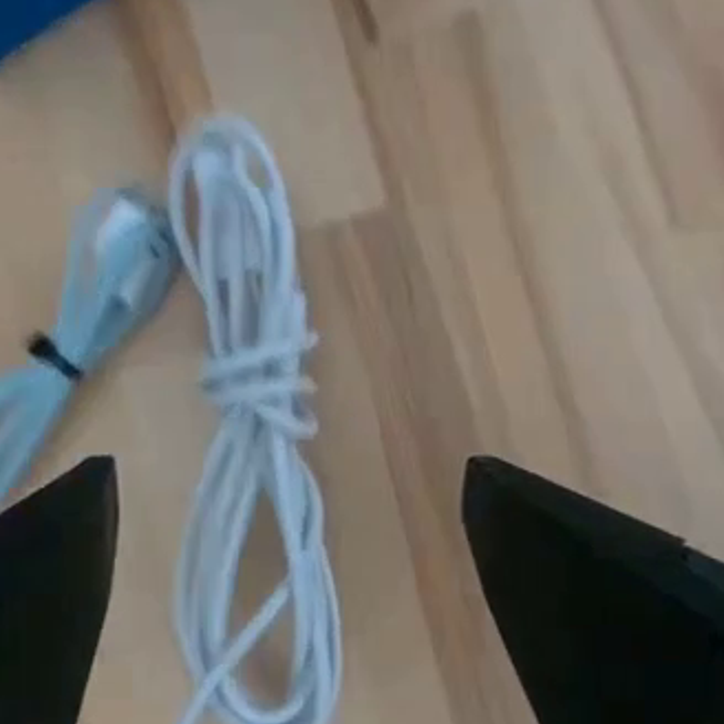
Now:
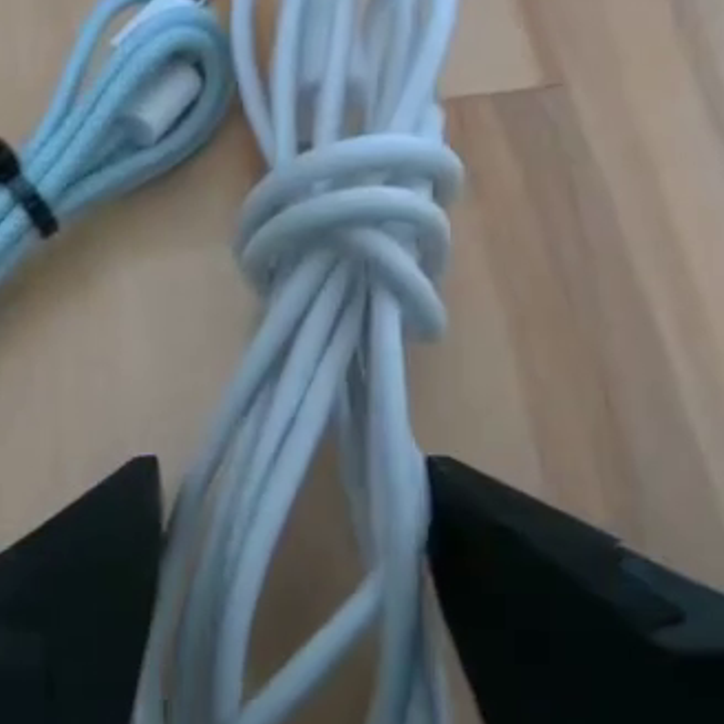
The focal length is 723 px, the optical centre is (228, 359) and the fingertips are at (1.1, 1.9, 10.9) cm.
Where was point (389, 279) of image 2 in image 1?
[276, 428]
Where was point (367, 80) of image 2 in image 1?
[255, 273]
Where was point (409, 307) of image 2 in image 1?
[287, 435]
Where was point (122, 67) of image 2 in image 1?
[105, 275]
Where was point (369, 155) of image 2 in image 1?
[250, 362]
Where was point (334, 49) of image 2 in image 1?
[233, 252]
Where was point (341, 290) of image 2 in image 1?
[251, 430]
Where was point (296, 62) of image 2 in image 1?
[213, 264]
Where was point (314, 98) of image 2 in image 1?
[227, 290]
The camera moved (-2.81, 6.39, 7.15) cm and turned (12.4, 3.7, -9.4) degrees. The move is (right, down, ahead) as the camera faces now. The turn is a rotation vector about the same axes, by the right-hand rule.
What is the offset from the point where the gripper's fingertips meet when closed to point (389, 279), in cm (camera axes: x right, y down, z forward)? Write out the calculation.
In image 1: (276, 428)
Lens distortion: small
With the camera's turn undone = (276, 428) rotated by (-12.4, -3.7, 9.4) degrees = (205, 594)
Disparity in y = 594 − 279 = 315 px
Pixels from centre = 594 − 359 = 235 px
Depth = (focal length × move down − pixels from centre × move ahead) ÷ disparity = (723 × 6.39 − 235 × 7.15) ÷ 315 = (4619.97 − 1680.25) ÷ 315 = 2939.72 ÷ 315 = 9.3 cm
Right of the camera = (x − centre x) × depth ÷ focal length = (389 − 228) × 9.3 ÷ 723 = 2.1 cm
Down from the camera = (y − centre y) × depth ÷ focal length = (279 − 359) × 9.3 ÷ 723 = -1.0 cm
From the fingertips = (right, down, depth) − fingertips = (2.1, -1.0, 9.3) − (1.1, 1.9, 10.9) = (1.0, -2.9, -1.6) cm
If I closed now, would that point be between the fingertips? no
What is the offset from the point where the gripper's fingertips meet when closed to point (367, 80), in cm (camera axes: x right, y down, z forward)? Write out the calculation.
In image 1: (255, 273)
Lens distortion: small
With the camera's turn undone = (255, 273) rotated by (-12.4, -3.7, 9.4) degrees = (209, 431)
Disparity in y = 431 − 80 = 351 px
Pixels from centre = 431 − 359 = 72 px
Depth = (focal length × move down − pixels from centre × move ahead) ÷ disparity = (723 × 6.39 − 72 × 7.15) ÷ 351 = (4619.97 − 514.8) ÷ 351 = 4105.17 ÷ 351 = 11.7 cm
Right of the camera = (x − centre x) × depth ÷ focal length = (367 − 228) × 11.7 ÷ 723 = 2.2 cm
Down from the camera = (y − centre y) × depth ÷ focal length = (80 − 359) × 11.7 ÷ 723 = -4.5 cm
From the fingertips = (right, down, depth) − fingertips = (2.2, -4.5, 11.7) − (1.1, 1.9, 10.9) = (1.1, -6.4, 0.8) cm
If I closed now, would that point be between the fingertips? no
